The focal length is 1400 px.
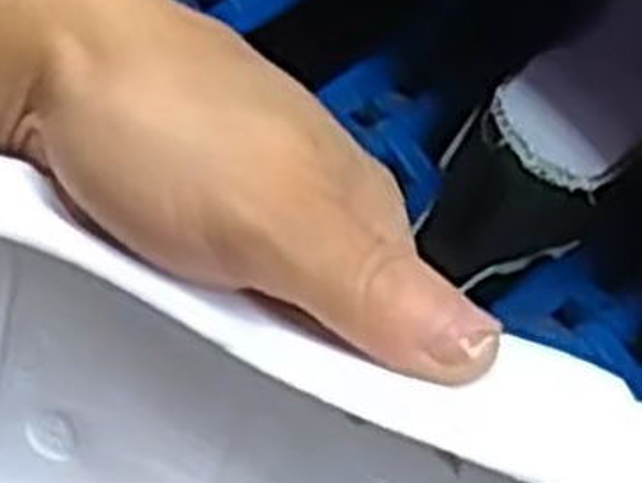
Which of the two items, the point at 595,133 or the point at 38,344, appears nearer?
the point at 38,344

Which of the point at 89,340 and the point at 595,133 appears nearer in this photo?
the point at 89,340

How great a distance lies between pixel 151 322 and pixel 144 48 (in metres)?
0.067

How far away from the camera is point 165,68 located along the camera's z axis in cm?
31.7

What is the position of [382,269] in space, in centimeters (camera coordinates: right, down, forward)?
(1.3, 0.6, 30.9)

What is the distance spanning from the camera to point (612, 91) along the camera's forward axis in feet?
2.154

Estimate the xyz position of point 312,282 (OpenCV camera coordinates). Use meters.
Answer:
(-0.002, 0.009, 0.307)

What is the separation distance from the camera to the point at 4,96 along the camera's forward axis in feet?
1.083

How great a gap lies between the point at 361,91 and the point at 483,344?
1.433 ft

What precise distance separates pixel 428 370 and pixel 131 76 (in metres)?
0.093

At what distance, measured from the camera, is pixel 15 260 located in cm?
34.0

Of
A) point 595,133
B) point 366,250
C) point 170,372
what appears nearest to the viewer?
point 366,250

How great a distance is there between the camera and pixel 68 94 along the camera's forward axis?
316mm

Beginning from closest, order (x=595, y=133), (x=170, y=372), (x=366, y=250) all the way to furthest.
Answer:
1. (x=366, y=250)
2. (x=170, y=372)
3. (x=595, y=133)

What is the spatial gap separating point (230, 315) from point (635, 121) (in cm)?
38.3

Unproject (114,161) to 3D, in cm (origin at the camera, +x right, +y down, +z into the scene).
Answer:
(-4.6, -1.8, 31.3)

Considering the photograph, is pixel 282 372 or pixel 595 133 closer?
pixel 282 372

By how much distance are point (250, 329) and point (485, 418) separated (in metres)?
0.056

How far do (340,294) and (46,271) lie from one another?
0.258 ft

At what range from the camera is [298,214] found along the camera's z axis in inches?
12.07

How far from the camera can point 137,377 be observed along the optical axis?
34.8 centimetres

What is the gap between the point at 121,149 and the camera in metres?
0.311

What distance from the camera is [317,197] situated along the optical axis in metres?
0.312
